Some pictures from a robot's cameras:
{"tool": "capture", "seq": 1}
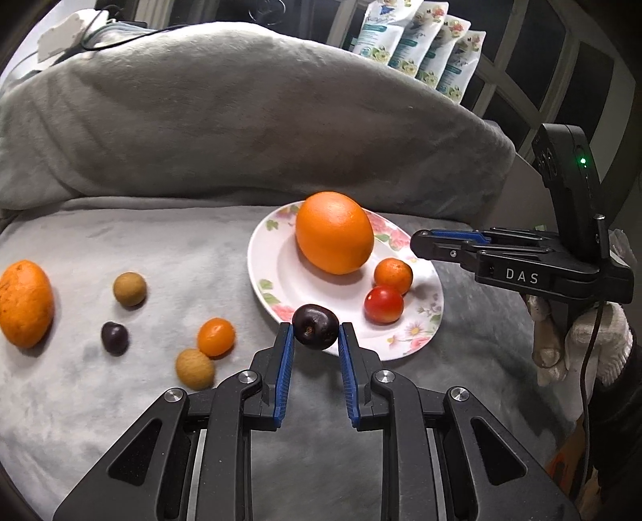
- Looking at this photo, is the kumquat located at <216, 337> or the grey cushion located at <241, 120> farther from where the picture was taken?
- The grey cushion
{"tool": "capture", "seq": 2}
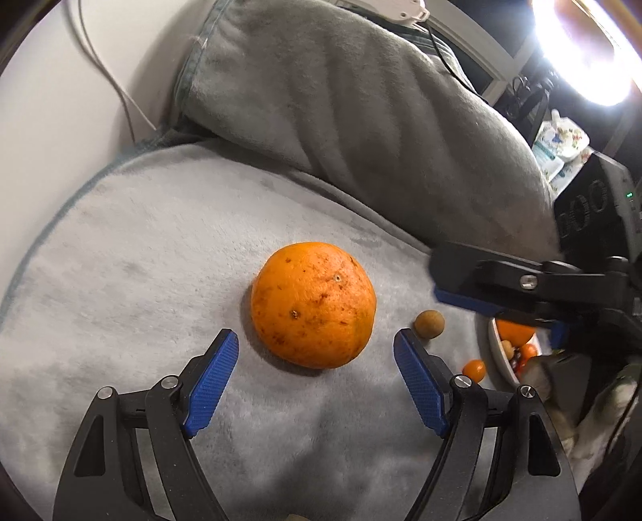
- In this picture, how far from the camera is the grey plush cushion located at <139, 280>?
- ~12.1 centimetres
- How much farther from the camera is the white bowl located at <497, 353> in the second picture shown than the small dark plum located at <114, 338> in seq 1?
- 9.3 centimetres
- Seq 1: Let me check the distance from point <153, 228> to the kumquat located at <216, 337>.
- ~14.8 centimetres
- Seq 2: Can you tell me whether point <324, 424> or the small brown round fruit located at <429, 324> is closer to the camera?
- Point <324, 424>
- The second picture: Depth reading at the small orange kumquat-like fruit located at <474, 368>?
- ~19.0 centimetres
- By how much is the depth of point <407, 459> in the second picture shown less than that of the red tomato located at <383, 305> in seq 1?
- 6.8 centimetres
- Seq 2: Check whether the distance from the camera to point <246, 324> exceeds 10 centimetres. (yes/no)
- Yes
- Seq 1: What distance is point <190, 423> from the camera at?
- ~6.1 centimetres
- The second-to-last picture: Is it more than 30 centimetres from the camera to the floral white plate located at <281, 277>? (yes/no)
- No
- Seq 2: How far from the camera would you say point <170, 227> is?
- ~15.2 centimetres
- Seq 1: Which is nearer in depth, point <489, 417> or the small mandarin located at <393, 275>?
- Point <489, 417>
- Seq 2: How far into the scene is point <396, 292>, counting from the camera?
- ~22.2 centimetres
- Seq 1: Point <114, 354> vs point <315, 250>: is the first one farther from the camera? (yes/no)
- No
